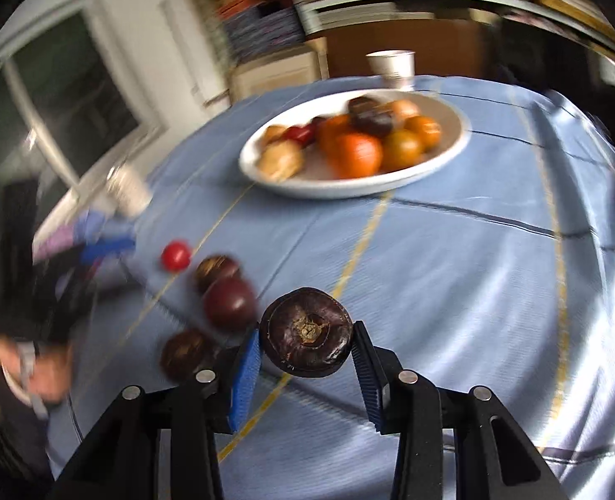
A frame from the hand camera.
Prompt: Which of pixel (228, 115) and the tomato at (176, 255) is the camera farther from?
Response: Pixel (228, 115)

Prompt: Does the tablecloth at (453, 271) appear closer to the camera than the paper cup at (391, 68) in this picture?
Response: Yep

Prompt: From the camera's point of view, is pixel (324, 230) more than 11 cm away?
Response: Yep

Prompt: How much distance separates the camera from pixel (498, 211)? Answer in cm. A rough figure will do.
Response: 17 cm

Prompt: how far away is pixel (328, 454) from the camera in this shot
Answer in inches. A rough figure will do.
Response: 4 in

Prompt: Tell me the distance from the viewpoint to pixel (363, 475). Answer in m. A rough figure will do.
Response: 0.09 m

